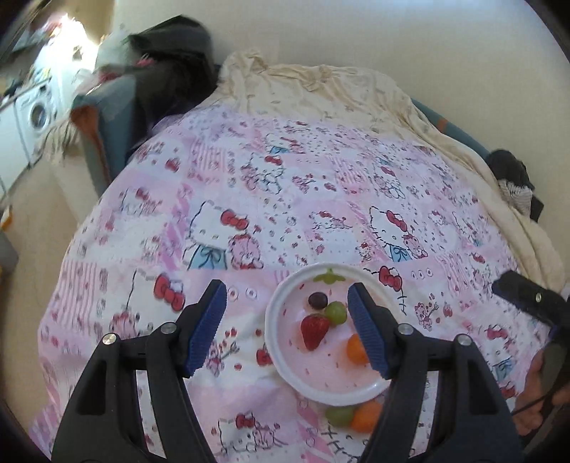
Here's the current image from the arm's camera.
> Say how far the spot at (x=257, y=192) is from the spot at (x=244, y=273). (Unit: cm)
About 17.3cm, straight-line.
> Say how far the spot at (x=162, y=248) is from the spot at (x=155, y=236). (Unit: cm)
About 2.2cm, straight-line.
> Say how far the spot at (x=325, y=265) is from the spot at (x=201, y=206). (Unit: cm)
About 21.7cm, straight-line.
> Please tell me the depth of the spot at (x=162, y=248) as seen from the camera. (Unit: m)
I'd estimate 0.254m.
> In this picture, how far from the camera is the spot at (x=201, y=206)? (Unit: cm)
About 33.8cm from the camera.
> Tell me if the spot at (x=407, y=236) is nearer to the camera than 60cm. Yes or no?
Yes
